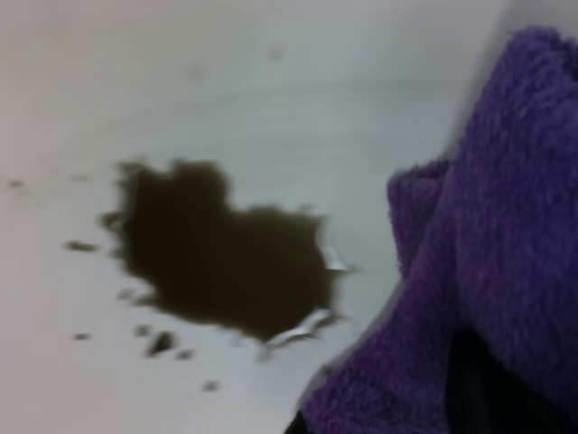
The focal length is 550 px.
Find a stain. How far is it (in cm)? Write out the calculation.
Position in the image: (227, 258)
Endpoints: (111, 212), (333, 285)
Span in pixels = sqrt((333 - 111)^2 + (285 - 212)^2) = 234 px
Physical span ≈ 6.4 cm
Depth = focal length * physical span / span in pixels = 550 * 6.4 / 234 = 15.0 cm
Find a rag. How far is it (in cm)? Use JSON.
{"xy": [506, 227], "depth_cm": 11.4}
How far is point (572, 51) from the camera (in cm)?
11.5
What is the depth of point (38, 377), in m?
0.17
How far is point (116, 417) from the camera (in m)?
0.17
